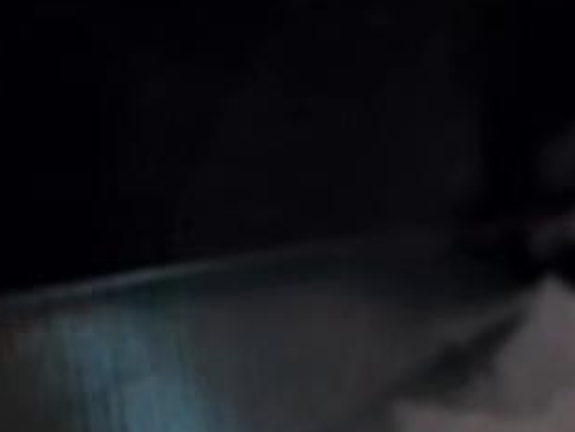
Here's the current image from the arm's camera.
Which object lies further away from the lens, pixel [439, 0] or pixel [225, 287]? Reply in plain English.
=> The more distant is pixel [439, 0].
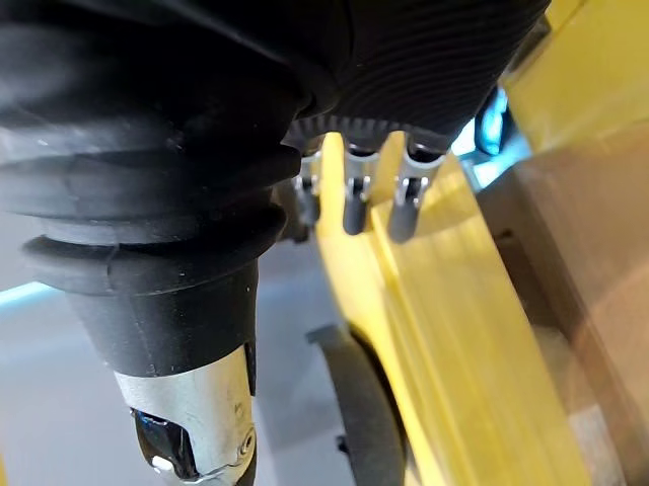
Which object lies further away from the lens, pixel [564, 191] or pixel [150, 399]? Reply in plain English.
=> The more distant is pixel [564, 191].
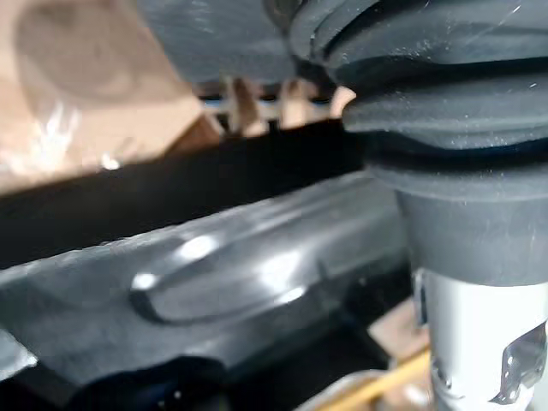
Which object lies further away from the lens, pixel [511, 302] or pixel [157, 285]? Reply in plain English.
=> The more distant is pixel [157, 285].
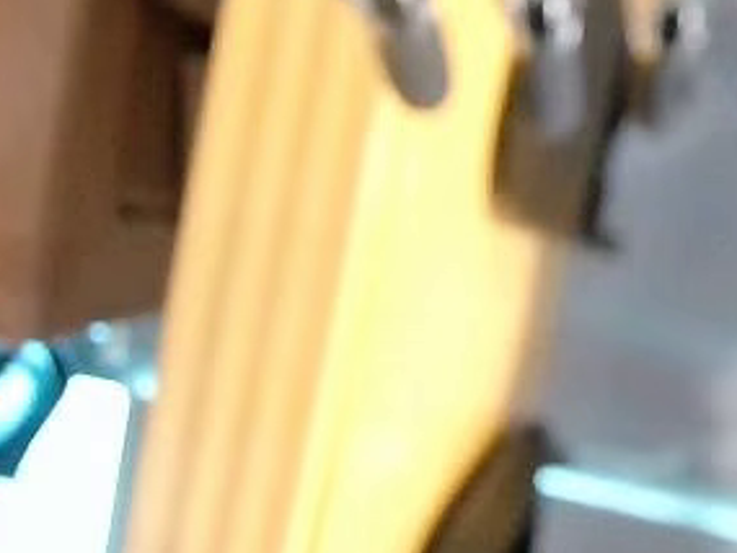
Which object lies further away from the lens, pixel [236, 469] or pixel [65, 182]? Reply in plain English.
=> The more distant is pixel [65, 182].
